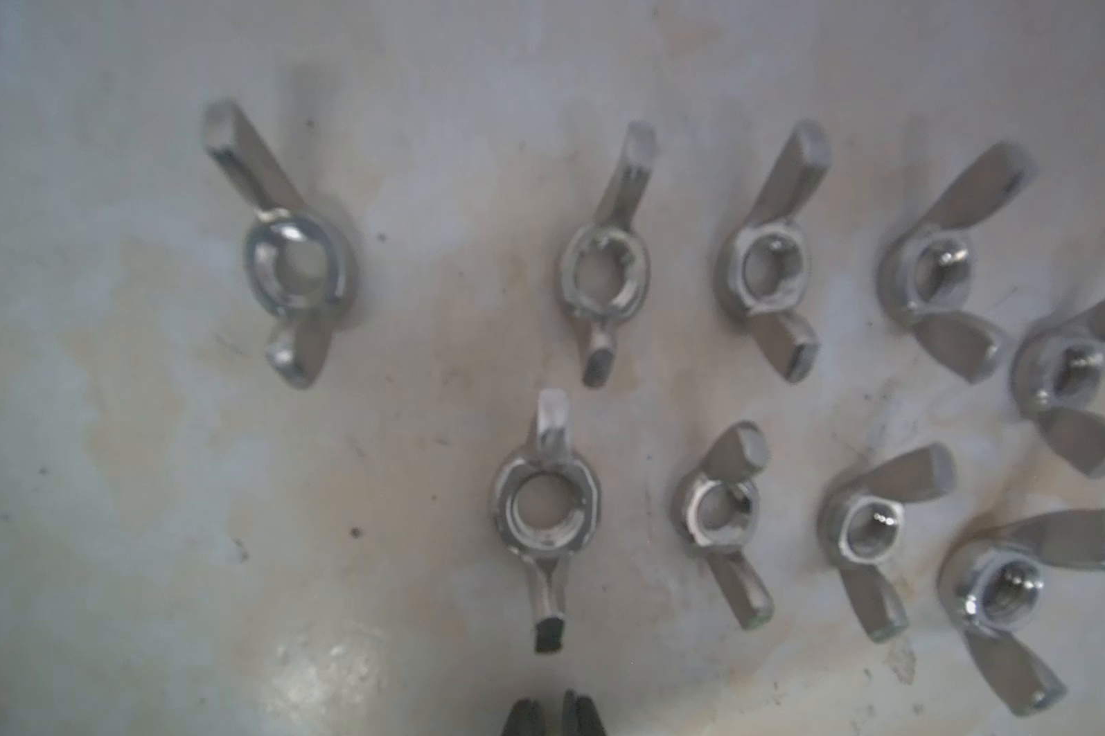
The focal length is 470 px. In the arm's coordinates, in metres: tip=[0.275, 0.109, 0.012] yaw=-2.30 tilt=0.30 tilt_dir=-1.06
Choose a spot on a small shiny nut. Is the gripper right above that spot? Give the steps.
Small shiny nut: at (990, 581)
Spot straight below the gripper: (579, 700)
Offset right in the image ≈ 0.088 m
Offset up in the image ≈ 0.020 m
Image right, in the arm's axes = (cos(yaw), sin(yaw)) = (cos(-2.30), sin(-2.30)) = (-0.666, -0.746)
Image up, in the arm's axes = (-sin(yaw), cos(yaw)) = (0.746, -0.666)
Move = offset right × image right + offset up × image up = 0.088 × (-0.666, -0.746) + 0.020 × (0.746, -0.666) = (-0.044, -0.079) m
New position = tip + move = (0.275, 0.109) + (-0.044, -0.079) = (0.231, 0.030) m
Length of the move = √((-0.044)² + (-0.079)²) = 0.090 m
Lined up (within 0.02 m)? 0.090 ≥ 0.02, so no
